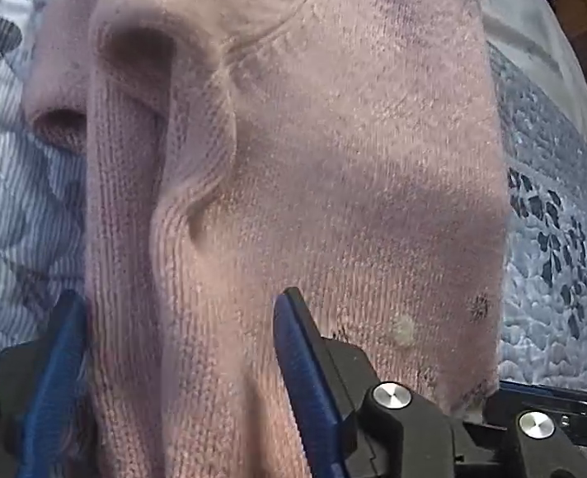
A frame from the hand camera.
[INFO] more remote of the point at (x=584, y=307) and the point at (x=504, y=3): the point at (x=504, y=3)
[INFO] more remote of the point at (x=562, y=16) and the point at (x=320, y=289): the point at (x=562, y=16)
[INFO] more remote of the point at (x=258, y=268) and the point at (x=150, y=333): the point at (x=258, y=268)
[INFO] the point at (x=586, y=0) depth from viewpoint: 72.2 inches
